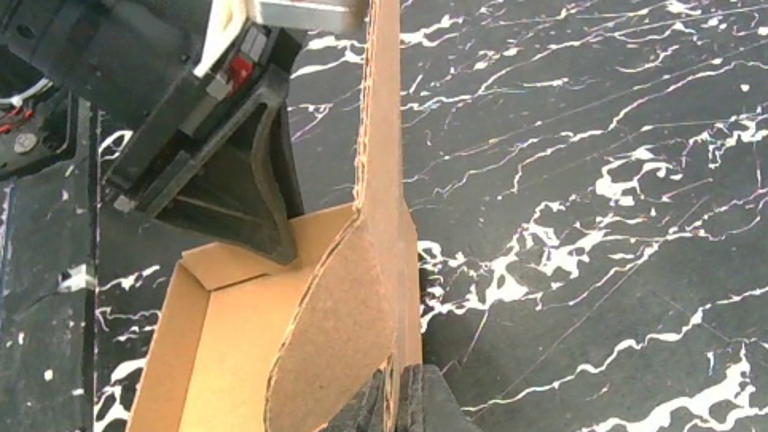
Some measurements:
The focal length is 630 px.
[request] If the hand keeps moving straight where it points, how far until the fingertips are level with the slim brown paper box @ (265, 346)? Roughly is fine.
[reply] Something like 5 inches.
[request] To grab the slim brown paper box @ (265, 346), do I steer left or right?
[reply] Left, no doubt.
